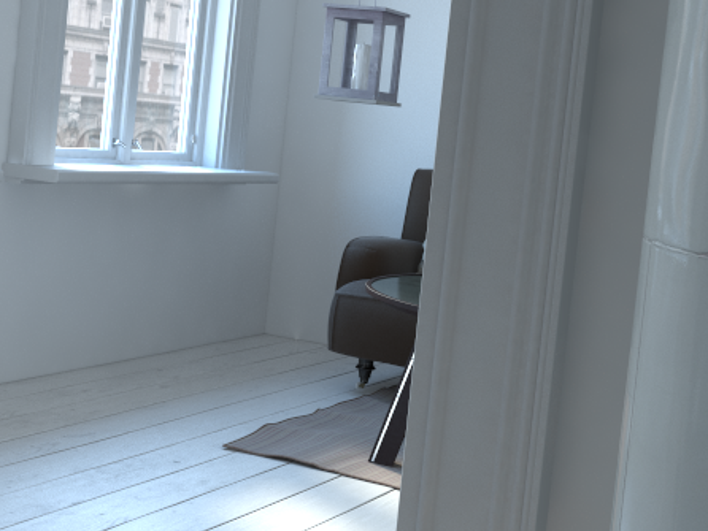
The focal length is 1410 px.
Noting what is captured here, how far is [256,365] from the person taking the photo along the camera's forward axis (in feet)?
18.4

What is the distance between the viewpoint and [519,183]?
159 centimetres

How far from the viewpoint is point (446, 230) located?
1.64 m

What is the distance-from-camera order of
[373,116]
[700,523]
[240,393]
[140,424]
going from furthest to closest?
[373,116] > [240,393] > [140,424] > [700,523]

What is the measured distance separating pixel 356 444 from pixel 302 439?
168 millimetres

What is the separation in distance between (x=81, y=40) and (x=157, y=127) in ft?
2.00

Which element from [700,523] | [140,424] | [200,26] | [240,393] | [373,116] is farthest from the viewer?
[373,116]

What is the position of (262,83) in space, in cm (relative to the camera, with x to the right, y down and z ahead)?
(-40, -79, 608)

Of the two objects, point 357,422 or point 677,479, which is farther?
point 357,422

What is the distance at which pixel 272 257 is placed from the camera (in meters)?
6.37

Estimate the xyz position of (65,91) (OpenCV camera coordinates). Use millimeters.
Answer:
(-1028, -624, 5014)

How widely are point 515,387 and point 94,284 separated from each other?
3770 mm

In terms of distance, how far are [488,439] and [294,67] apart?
479 cm

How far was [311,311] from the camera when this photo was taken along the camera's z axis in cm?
629

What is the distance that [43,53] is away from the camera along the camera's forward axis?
183 inches

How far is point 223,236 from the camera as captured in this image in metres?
5.97

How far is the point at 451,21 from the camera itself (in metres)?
1.62

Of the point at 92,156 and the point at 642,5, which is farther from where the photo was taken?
the point at 92,156

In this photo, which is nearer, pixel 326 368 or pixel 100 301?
pixel 100 301

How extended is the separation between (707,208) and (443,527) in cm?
73

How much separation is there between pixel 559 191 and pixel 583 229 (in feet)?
0.24

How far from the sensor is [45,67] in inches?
184

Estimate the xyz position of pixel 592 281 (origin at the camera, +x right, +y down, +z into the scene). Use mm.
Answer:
(275, 18, 1617)
